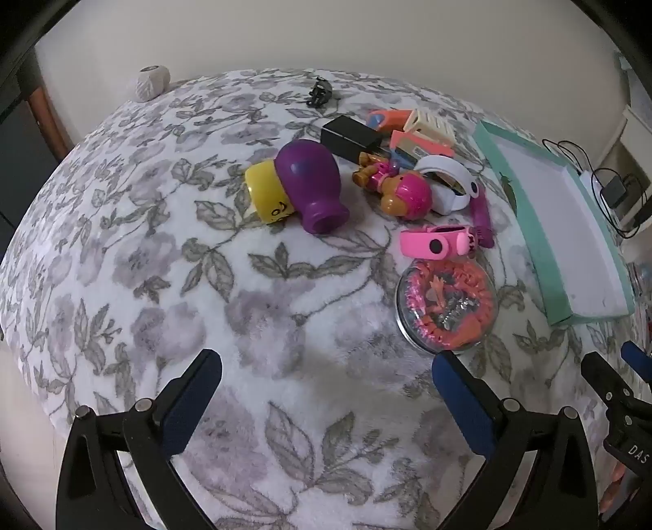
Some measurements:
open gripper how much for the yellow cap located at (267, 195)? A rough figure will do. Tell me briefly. It's about 23 mm across.
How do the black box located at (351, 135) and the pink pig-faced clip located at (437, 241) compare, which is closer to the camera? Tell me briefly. That would be the pink pig-faced clip.
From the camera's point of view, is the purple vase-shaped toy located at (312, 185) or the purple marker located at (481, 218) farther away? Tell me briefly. the purple marker
